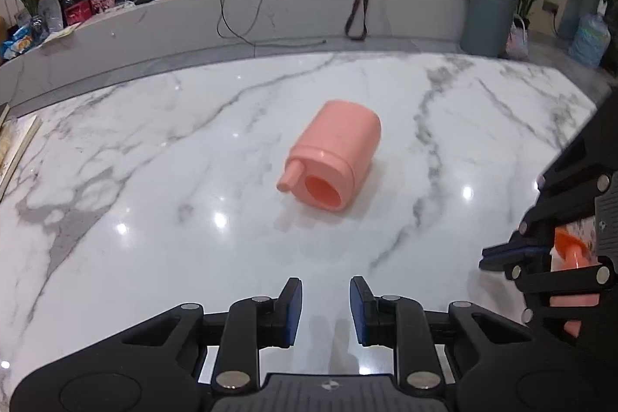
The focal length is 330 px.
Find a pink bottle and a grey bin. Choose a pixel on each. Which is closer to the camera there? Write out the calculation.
Pink bottle: pixel (326, 165), depth ~ 21.2 cm
Grey bin: pixel (493, 4), depth ~ 121.1 cm
Comparison: 21.2 < 121.1
Answer: pink bottle
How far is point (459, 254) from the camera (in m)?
0.226
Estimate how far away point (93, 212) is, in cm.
24.3
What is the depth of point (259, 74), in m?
0.395
